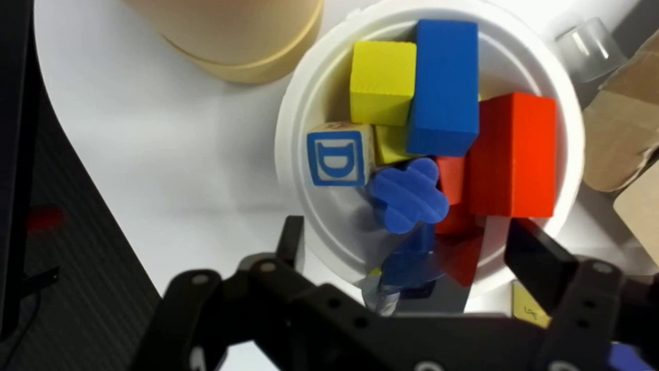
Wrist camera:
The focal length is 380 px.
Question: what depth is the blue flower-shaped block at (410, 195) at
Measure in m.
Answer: 0.186 meters

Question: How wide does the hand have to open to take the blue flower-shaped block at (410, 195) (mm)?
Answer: 32 millimeters

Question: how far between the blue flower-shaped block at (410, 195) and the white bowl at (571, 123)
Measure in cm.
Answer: 8.5 centimeters

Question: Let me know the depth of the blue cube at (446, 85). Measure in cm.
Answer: 17.0 centimeters

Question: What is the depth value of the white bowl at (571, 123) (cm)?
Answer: 18.3 centimeters

